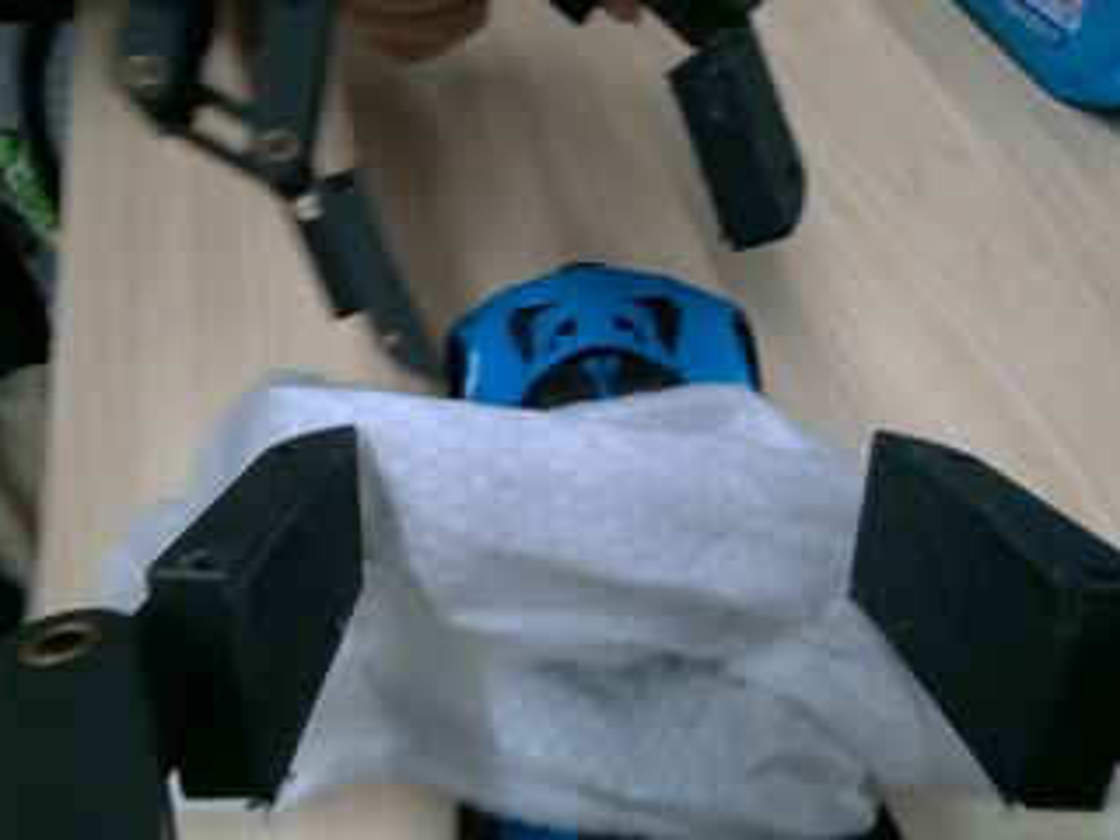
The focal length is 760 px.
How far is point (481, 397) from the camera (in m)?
0.16
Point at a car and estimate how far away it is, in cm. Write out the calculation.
Location: (600, 330)
Opposite edges: (450, 345), (747, 320)
Span in pixels = sqrt((747 - 450)^2 + (345 - 320)^2) = 298 px
Real span ≈ 6.4 cm
Distance from the camera = focal length * real span / span in pixels = 760 * 6.4 / 298 = 16.3 cm
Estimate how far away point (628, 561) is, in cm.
9.5
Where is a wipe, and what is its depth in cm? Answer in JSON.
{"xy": [600, 579], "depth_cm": 9.6}
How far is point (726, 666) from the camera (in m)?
0.11
